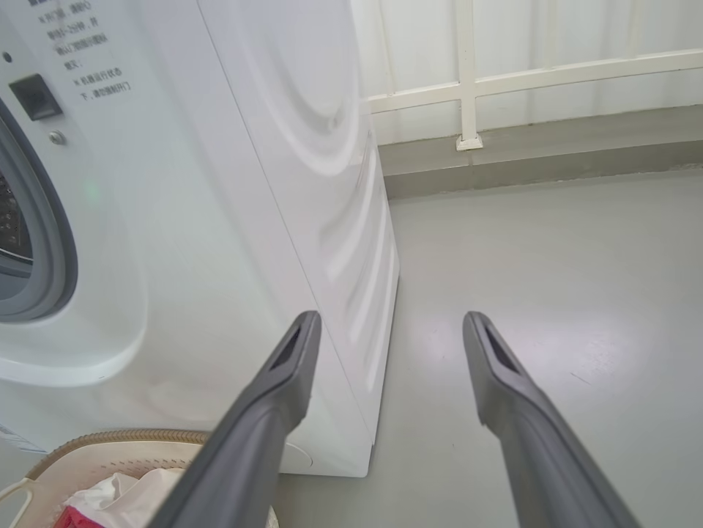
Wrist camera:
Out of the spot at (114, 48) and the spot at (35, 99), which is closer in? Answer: spot at (114, 48)
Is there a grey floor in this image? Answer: yes
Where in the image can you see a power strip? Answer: no power strip in this image
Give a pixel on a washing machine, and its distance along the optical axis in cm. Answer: (241, 218), 21.7 cm
